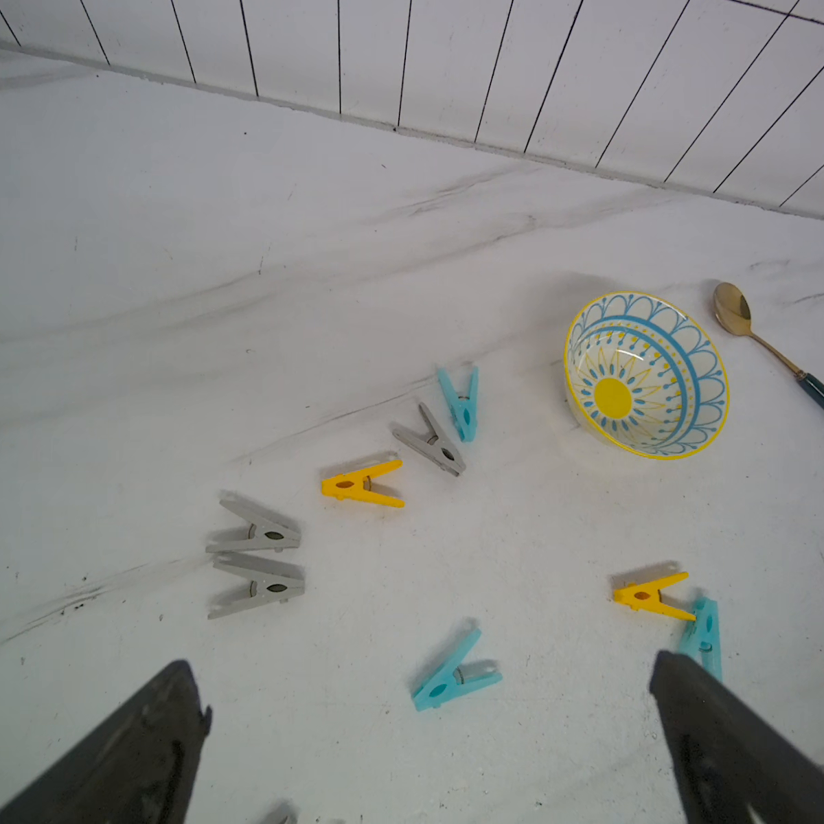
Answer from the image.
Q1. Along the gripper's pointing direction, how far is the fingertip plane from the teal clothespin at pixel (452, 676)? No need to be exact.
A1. 5 in

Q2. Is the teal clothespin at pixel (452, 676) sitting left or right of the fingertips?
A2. right

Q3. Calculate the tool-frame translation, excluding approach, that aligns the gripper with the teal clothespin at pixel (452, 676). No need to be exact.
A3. 1 in to the right; 7 in down

